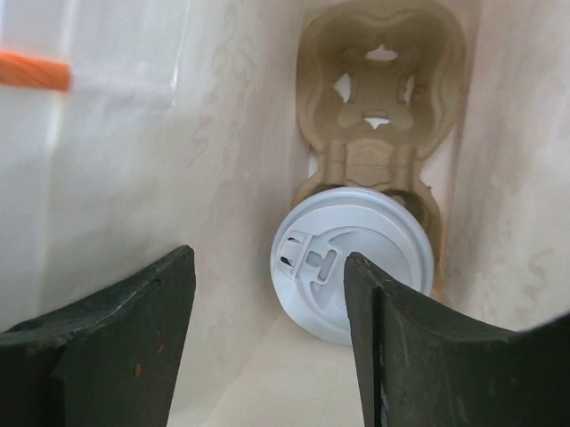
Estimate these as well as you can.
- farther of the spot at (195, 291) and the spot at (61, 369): the spot at (195, 291)
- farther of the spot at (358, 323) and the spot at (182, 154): the spot at (182, 154)
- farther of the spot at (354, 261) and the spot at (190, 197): the spot at (190, 197)
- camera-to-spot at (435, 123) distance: 22 cm
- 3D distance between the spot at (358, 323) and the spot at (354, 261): 2 cm
